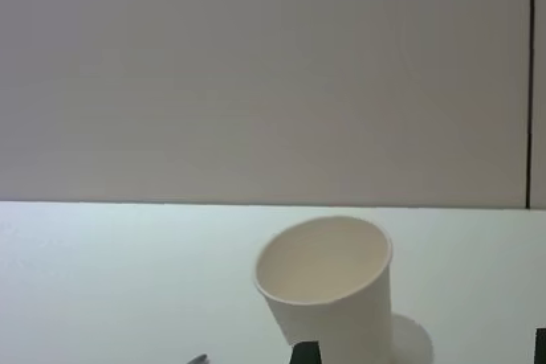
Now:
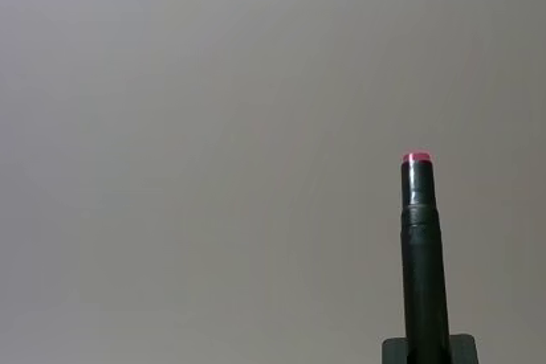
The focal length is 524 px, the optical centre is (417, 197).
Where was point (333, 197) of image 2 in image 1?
out of view
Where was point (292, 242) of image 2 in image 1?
[230, 21]
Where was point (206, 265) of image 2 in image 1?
[153, 53]
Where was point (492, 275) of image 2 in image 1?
[422, 34]
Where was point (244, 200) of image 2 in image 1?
out of view
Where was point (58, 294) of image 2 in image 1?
[19, 97]
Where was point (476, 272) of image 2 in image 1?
[407, 32]
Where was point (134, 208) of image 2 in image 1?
[66, 1]
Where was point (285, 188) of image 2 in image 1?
out of view
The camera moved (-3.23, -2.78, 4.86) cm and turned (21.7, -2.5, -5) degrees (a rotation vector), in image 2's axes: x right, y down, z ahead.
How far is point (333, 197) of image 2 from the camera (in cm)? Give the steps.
In image 1: out of view, so can't triangulate
Estimated depth ~ 45.8 cm
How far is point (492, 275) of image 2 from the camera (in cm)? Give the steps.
In image 1: (422, 34)
Lens distortion: small
Corrected for the turn = (422, 34) rotated by (-21.7, 2.5, 5) degrees = (450, 239)
Parallax in x = 450 - 492 = -42 px
Pixels from centre = 450 - 417 = 33 px
Depth = (focal length * move right - pixels from centre * move ahead) / parallax = (524 * (-3.23) - 33 * 4.86) / (-42) = (-1692.52 - 160.38) / (-42) = -1852.9 / (-42) = 44.1 cm
